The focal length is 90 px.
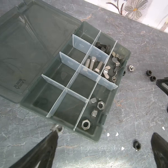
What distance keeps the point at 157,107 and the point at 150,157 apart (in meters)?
0.163

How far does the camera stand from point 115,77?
0.317 meters

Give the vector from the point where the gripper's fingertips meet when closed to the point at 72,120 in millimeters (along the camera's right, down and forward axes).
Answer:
(-50, 47, 188)

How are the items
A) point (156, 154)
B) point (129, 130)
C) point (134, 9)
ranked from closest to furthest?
point (156, 154) < point (129, 130) < point (134, 9)

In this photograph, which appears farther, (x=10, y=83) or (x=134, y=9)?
(x=134, y=9)

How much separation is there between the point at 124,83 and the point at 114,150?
0.679ft

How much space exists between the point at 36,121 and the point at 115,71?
27.1cm

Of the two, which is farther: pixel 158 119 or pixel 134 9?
pixel 134 9

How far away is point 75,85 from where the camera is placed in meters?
0.309

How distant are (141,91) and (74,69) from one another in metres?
0.262

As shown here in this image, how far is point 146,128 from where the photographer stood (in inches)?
11.46

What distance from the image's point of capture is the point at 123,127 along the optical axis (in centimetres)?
28.6

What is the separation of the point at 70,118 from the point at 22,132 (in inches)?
4.36

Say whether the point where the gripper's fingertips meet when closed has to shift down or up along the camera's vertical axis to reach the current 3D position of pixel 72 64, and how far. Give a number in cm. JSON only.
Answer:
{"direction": "up", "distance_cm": 10.5}

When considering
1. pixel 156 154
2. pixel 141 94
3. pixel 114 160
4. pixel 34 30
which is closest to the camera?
pixel 156 154

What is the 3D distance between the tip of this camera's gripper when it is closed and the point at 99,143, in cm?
21.1

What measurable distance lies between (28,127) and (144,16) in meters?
0.654

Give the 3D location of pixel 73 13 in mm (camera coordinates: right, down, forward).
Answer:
(-37, -269, 395)

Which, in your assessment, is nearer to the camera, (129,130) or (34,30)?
(129,130)

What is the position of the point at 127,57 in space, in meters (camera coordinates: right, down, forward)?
(0.155, -0.091, 0.311)

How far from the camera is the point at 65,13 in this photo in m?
0.368

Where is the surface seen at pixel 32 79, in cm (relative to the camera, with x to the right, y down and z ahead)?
(-13.9, -1.2, 29.9)

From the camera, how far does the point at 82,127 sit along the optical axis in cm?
26.8

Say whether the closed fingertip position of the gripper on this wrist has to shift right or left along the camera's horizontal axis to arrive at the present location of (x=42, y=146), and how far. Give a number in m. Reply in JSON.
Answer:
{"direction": "left", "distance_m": 0.051}

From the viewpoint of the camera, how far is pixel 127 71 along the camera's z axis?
34.6 cm

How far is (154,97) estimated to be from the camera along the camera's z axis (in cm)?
32.6

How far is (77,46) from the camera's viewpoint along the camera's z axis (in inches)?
13.09
